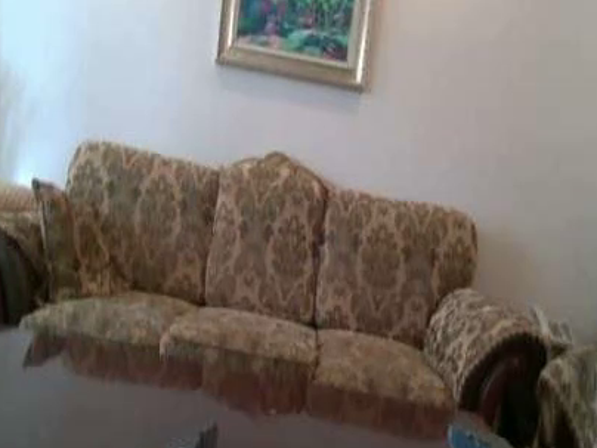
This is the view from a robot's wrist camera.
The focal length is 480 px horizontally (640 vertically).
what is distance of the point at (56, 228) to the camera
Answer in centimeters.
197.3 cm.
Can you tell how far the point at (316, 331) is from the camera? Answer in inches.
Roughly 87.8 in from the viewpoint.
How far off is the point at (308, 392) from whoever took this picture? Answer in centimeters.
Around 132.2 cm.
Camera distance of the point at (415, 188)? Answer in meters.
Close to 2.643 m.
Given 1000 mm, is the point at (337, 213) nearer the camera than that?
nope
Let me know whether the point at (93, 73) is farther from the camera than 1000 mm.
yep
